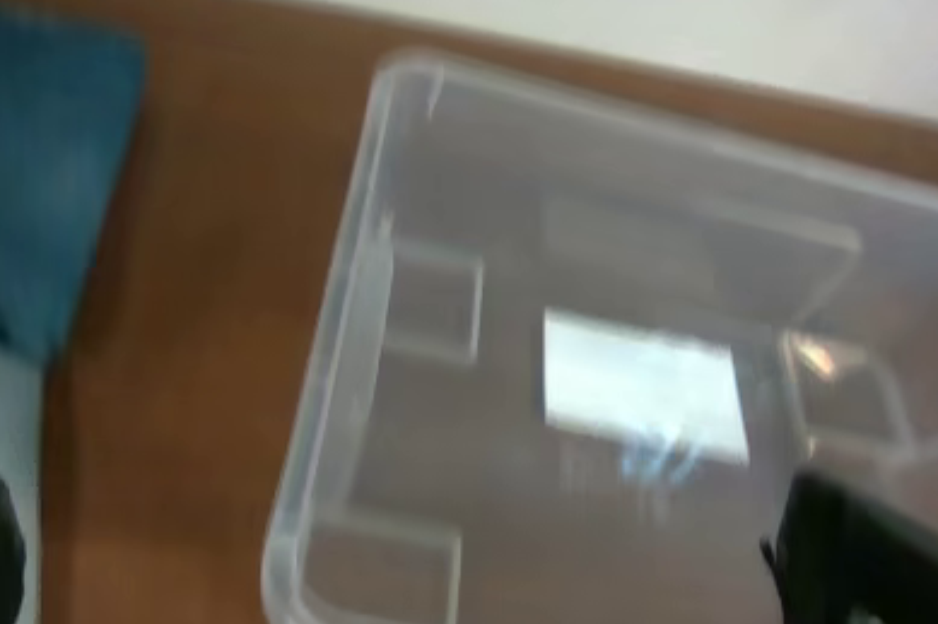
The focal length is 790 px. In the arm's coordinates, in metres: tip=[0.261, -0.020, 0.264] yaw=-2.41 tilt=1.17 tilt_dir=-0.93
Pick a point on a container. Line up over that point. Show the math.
Container: pixel (659, 309)
Going straight down, the gripper lands: below the picture
Offset right in the picture ≈ 0.226 m
Offset up in the picture ≈ 0.254 m
Picture right, in the arm's axes = (cos(yaw), sin(yaw)) = (cos(-2.41), sin(-2.41)) = (-0.744, -0.668)
Picture up, in the arm's axes = (-sin(yaw), cos(yaw)) = (0.668, -0.744)
Move = offset right · picture right + offset up · picture up = 0.226 · (-0.744, -0.668) + 0.254 · (0.668, -0.744) = (0.002, -0.340) m
Target = tip + move = (0.261, -0.020) + (0.002, -0.340) = (0.263, -0.360) m
Distance to move = √(0.002² + (-0.340)²) = 0.340 m
Lined up before moving (within 0.02 m)? 0.340 ≥ 0.02, so no
